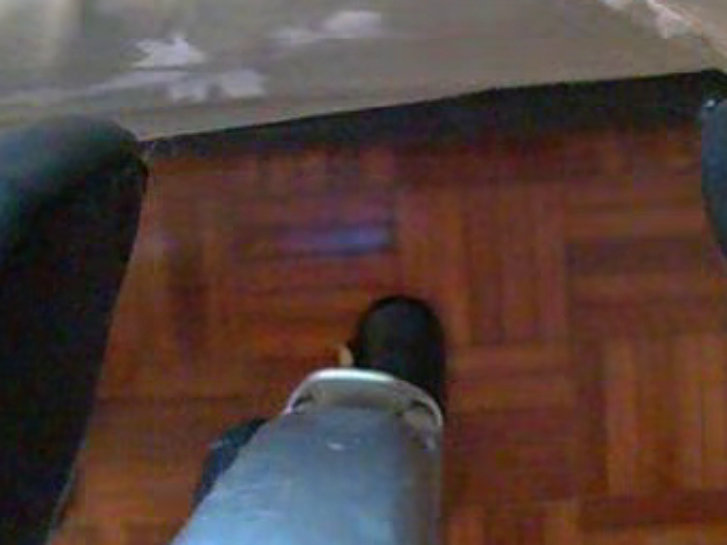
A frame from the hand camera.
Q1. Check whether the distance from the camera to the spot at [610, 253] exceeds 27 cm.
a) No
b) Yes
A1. b

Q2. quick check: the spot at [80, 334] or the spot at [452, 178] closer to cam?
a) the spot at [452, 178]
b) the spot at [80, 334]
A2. b

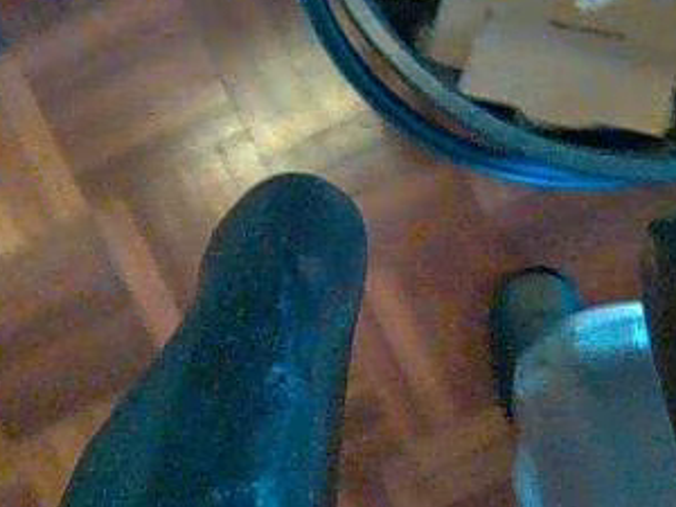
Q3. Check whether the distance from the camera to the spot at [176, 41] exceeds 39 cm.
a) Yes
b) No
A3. a

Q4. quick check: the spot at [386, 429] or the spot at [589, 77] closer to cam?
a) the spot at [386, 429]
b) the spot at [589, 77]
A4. b

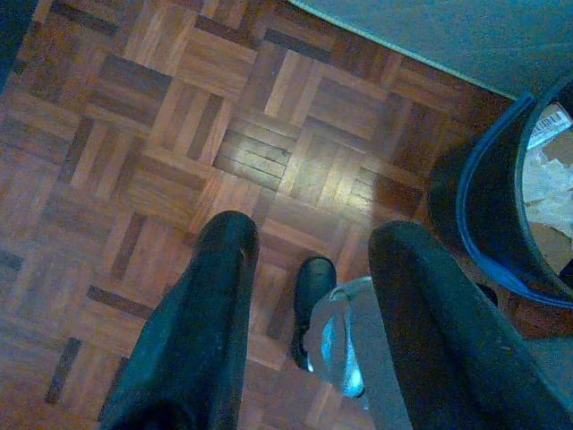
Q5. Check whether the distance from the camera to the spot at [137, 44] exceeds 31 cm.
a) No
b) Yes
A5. b

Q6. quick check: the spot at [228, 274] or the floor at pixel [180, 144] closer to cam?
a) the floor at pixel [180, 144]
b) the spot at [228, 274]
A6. b

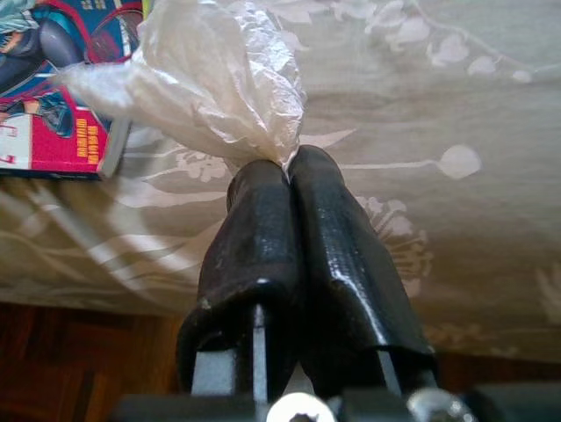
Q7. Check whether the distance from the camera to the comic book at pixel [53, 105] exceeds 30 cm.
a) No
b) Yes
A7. a

